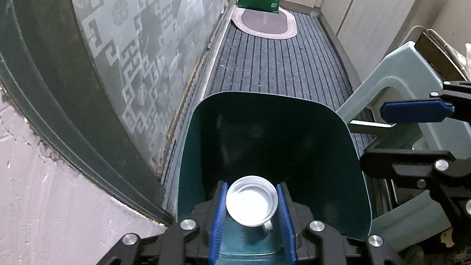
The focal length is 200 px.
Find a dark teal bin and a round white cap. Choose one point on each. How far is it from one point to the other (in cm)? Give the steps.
Dark teal bin: at (269, 104), depth ≈ 28.8 cm
Round white cap: at (250, 203), depth ≈ 11.5 cm
Offset across the image ≈ 9.2 cm
Depth offset = 28.8 - 11.5 = 17.3 cm
Distance = sqrt(offset across the image^2 + depth offset^2) = sqrt(9.2^2 + 17.3^2) = 19.6 cm
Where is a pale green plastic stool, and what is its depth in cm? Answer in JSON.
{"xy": [412, 77], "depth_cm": 19.5}
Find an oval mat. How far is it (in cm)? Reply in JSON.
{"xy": [266, 23], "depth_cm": 100.0}
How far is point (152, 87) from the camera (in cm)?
25.5
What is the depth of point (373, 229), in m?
0.237
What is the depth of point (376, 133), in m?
0.509
